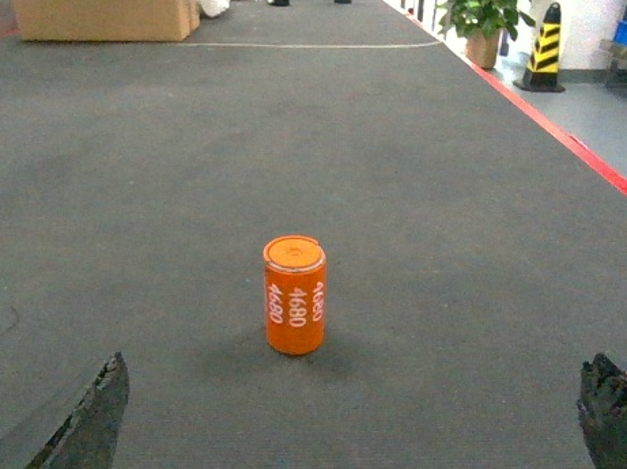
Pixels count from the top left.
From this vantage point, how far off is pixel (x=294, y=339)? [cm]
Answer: 39.6
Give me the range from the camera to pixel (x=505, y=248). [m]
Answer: 0.545
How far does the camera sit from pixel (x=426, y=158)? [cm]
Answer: 75.8
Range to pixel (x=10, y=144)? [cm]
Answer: 78.1
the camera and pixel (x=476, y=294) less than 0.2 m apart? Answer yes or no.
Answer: No.
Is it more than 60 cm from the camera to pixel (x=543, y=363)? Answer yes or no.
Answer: No.
